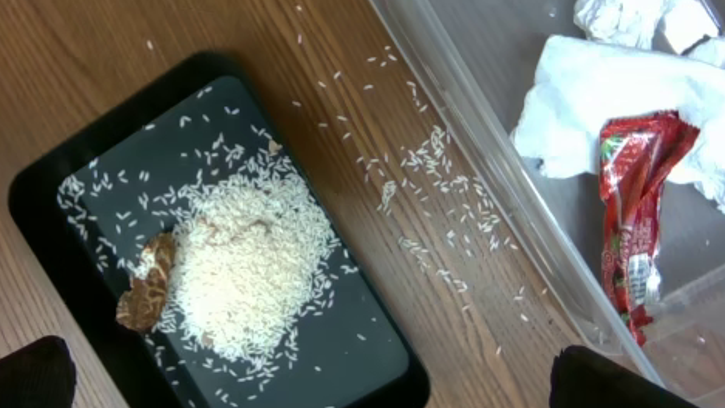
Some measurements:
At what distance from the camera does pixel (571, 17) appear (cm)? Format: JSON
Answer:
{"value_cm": 33.9}
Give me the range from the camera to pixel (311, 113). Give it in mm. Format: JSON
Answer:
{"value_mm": 347}
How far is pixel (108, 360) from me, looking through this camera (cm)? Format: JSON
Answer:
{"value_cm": 34.1}
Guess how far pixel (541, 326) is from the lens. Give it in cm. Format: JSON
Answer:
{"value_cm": 36.3}
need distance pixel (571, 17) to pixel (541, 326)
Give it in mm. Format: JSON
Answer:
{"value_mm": 210}
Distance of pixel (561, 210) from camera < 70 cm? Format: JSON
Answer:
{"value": true}
